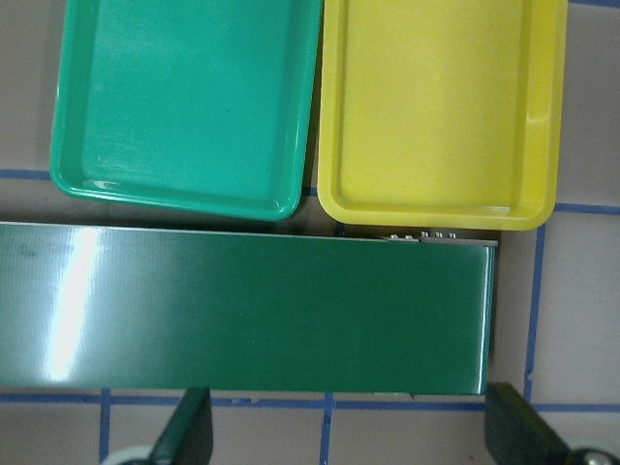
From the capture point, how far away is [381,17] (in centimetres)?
49.2

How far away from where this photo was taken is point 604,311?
1.763 feet

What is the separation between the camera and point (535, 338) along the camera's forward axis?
53.1cm

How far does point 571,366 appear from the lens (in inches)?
21.17

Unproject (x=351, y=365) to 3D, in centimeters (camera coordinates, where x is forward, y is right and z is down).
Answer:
(44.0, 3.5, 13.4)

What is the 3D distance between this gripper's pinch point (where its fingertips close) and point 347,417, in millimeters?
389

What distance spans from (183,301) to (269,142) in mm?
191

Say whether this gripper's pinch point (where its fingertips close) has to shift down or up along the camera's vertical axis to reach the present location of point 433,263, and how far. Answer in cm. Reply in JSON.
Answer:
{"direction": "up", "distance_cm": 2.7}

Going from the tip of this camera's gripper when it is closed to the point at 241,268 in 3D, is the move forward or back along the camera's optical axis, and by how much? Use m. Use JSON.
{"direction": "forward", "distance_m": 0.267}

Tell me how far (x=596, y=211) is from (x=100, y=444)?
62.7 centimetres

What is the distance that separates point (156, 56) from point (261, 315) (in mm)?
293

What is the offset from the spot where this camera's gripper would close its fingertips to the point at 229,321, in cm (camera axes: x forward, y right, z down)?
(26.8, -9.4, 2.7)

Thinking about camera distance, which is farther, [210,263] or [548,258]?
[548,258]

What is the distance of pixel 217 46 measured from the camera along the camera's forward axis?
1.569 feet

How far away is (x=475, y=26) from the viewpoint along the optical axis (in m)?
0.503

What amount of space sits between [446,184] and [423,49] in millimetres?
152

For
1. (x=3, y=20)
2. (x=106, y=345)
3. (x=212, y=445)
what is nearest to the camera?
(x=212, y=445)

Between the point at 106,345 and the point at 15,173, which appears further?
the point at 15,173

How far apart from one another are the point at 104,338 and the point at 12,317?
0.277 ft

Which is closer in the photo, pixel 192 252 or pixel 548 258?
pixel 192 252

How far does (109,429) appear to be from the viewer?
49.2cm

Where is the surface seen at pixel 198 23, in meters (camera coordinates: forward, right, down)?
(0.475, -0.125, -0.219)

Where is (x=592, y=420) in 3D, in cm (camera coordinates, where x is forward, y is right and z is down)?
(54.4, 33.8, 23.4)

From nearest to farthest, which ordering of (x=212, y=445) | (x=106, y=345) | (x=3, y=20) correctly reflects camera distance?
(x=212, y=445) < (x=106, y=345) < (x=3, y=20)

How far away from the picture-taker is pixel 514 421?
124 mm

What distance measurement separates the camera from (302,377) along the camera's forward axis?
0.436 m

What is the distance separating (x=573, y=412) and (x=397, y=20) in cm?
50.7
